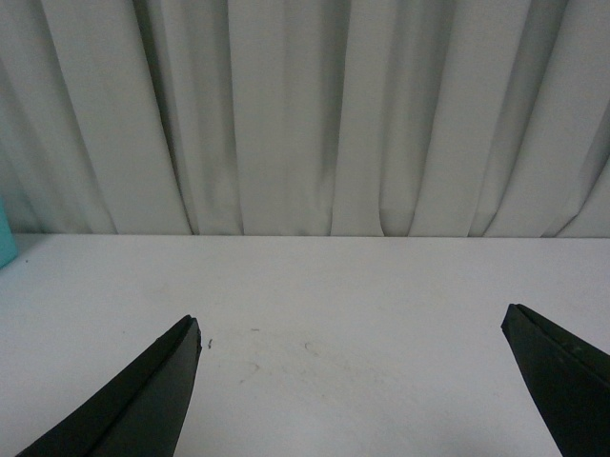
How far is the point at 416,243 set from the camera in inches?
24.55

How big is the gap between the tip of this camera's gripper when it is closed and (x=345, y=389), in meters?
0.316

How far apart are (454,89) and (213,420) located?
17.68 inches

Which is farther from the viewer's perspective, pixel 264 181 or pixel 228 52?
pixel 264 181

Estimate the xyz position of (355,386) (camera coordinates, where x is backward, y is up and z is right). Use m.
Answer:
(-0.388, -0.157, 0.052)

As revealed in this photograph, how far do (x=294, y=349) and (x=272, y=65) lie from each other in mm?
336

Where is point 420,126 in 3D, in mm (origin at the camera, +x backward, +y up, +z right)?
(-505, 143, 154)

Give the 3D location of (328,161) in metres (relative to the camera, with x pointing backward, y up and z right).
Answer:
(-0.540, 0.102, 0.033)

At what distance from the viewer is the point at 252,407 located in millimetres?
368

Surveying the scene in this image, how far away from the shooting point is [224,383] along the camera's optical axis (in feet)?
1.288

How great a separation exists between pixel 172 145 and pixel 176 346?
0.500 metres

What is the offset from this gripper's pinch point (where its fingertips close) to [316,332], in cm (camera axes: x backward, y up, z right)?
(-35.5, -9.7, 0.6)

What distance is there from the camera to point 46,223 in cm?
62.7

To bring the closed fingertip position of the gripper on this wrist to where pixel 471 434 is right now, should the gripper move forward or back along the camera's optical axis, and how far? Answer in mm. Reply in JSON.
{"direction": "forward", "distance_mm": 240}

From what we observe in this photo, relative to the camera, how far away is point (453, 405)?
14.49 inches

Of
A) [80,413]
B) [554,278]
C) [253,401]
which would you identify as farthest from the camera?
[554,278]

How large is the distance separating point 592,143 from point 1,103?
2.553 feet

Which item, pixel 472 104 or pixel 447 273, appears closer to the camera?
pixel 472 104

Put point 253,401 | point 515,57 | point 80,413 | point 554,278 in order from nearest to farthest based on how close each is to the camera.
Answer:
point 80,413
point 253,401
point 515,57
point 554,278

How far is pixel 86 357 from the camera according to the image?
42.5 cm

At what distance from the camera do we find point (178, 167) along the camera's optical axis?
0.558 meters

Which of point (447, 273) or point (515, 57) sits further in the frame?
point (447, 273)

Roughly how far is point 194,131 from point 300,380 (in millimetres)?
348

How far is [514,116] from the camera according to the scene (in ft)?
1.596

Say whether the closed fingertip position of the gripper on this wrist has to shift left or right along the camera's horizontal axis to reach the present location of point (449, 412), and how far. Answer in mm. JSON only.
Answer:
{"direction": "right", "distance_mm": 130}

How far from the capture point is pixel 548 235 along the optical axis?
60.6 cm

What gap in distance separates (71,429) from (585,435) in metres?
0.096
